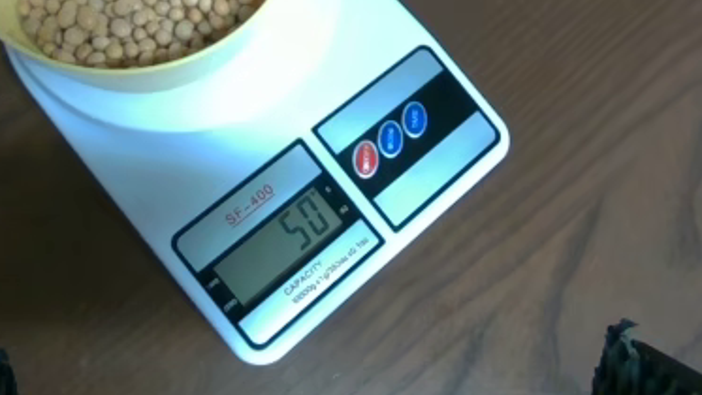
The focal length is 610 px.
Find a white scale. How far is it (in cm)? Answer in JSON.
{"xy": [279, 168], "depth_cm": 25.0}
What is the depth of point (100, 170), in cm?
24.1
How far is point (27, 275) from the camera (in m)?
0.245
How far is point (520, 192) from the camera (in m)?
0.280
